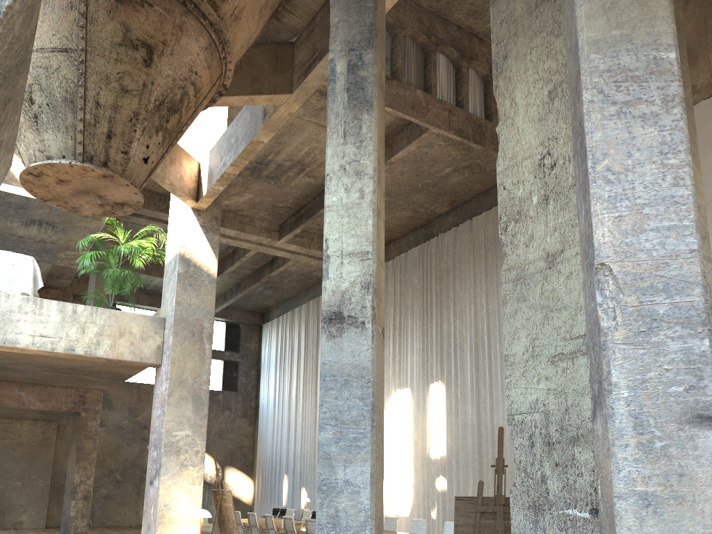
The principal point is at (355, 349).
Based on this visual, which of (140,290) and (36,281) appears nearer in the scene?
(36,281)

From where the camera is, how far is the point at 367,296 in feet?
11.6

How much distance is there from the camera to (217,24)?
4.45 metres

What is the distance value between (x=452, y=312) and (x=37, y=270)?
10545 mm

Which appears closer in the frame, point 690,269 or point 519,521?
point 690,269

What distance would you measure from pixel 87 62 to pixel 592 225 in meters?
3.50

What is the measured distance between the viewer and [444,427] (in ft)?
53.5

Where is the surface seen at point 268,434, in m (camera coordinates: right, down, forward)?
(-3.64, 3.56, 25.48)

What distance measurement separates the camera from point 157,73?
424 centimetres

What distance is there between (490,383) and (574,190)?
40.1 ft

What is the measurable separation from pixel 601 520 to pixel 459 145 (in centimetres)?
1329

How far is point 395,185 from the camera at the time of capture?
16103 millimetres

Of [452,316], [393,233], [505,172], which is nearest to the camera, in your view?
[505,172]

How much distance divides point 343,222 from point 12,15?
2.31 m

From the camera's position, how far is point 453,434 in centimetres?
1588

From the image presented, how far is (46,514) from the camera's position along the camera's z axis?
2187 cm

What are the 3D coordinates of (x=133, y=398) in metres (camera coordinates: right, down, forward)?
(-8.92, 1.97, 24.54)

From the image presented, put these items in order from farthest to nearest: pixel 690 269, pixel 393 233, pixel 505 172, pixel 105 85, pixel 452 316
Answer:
pixel 393 233 → pixel 452 316 → pixel 105 85 → pixel 505 172 → pixel 690 269

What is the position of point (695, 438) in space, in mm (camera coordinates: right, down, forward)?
(1016, 266, 1829)

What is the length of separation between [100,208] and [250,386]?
23016 mm

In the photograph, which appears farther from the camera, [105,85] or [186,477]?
[186,477]

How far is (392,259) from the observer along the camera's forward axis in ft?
63.5

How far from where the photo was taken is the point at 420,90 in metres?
12.9
